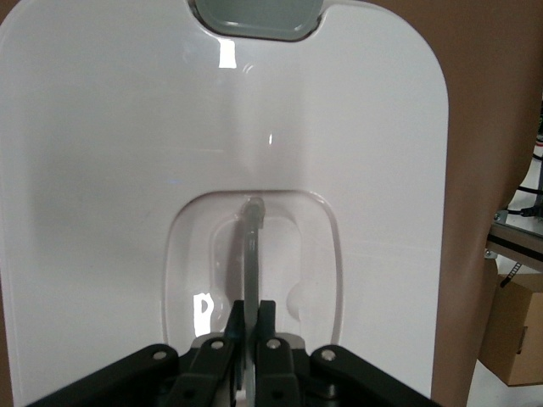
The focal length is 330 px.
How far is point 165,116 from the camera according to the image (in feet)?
0.50

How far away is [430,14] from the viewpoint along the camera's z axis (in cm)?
41.6

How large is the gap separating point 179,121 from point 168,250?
6.4 centimetres

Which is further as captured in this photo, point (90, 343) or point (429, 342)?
point (429, 342)

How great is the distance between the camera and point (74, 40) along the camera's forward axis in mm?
142

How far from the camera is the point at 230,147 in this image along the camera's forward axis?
15.9 cm

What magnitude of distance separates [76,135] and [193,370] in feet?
0.38

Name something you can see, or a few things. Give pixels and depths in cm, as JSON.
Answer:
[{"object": "cardboard carton", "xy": [518, 331], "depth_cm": 51.5}, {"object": "lid", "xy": [127, 153], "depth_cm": 15.3}]

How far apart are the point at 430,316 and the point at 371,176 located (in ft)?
0.30

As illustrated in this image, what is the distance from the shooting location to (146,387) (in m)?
0.10

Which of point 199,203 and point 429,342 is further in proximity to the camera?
point 429,342

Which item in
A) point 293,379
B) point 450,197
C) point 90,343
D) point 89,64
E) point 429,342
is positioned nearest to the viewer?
point 293,379

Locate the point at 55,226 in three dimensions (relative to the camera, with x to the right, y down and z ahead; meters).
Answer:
(-0.104, 0.009, 0.155)

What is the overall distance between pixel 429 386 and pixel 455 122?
0.37 m

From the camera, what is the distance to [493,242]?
0.49m

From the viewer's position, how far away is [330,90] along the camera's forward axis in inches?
6.32

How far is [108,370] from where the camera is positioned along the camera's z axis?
10.2 cm

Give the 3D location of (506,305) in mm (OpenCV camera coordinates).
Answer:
(379, 161, 531)
